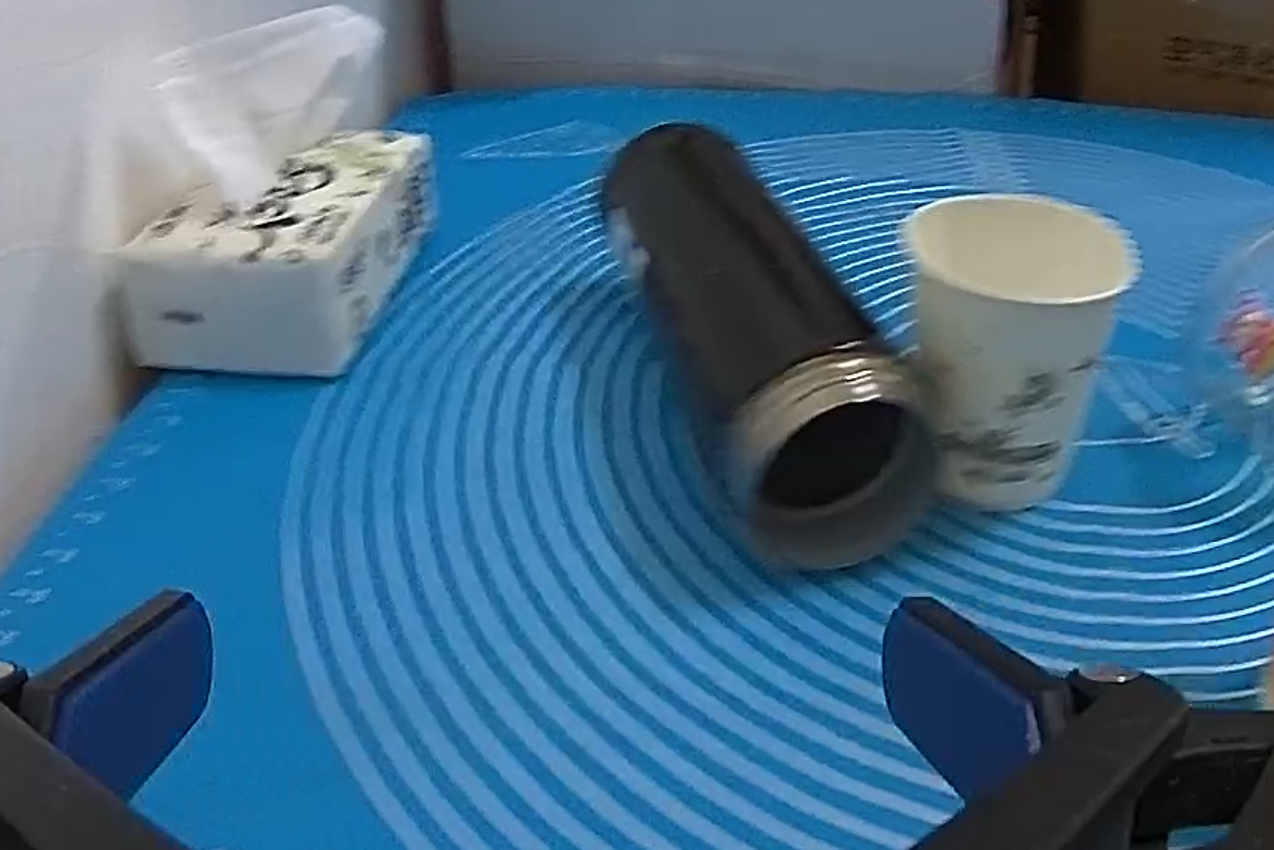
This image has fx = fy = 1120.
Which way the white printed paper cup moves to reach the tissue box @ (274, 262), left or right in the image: left.
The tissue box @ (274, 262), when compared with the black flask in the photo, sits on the left.
